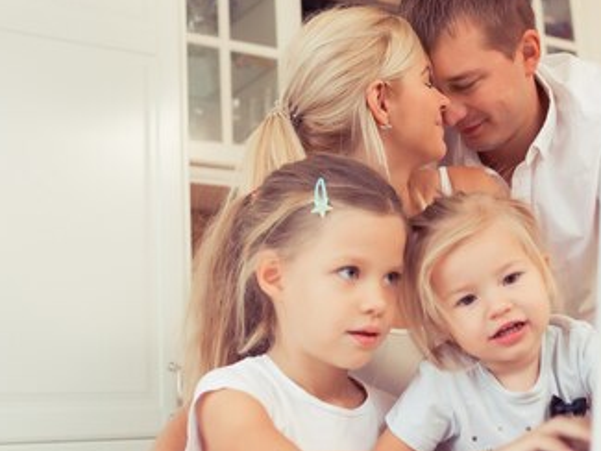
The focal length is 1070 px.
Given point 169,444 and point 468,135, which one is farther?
point 468,135

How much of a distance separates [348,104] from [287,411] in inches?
18.9

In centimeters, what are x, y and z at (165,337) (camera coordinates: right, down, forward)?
(-25, 20, 200)

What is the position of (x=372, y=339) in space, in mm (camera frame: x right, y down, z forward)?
(68, 107, 1011)

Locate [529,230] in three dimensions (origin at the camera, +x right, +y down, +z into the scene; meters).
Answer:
(0.23, 0.00, 1.06)

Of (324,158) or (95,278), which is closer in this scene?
(324,158)

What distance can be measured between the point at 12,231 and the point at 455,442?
113 cm

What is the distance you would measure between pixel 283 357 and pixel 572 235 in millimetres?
532

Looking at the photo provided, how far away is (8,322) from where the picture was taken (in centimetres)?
187

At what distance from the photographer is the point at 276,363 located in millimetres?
1077

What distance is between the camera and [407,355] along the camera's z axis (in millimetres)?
1248

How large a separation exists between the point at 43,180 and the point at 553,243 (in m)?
0.96

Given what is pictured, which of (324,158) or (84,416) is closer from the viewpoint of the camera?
(324,158)

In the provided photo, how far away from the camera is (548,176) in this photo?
1.49 metres

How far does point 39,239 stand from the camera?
76.0 inches

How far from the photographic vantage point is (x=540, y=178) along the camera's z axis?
148cm

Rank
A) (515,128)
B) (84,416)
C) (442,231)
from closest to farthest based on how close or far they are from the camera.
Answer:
(442,231) < (515,128) < (84,416)

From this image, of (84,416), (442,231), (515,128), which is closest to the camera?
(442,231)

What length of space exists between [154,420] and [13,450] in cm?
25

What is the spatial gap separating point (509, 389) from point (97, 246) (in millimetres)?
1137

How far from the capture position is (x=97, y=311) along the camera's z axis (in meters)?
1.95

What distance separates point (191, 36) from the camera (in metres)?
2.62

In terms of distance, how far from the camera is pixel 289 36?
276 cm
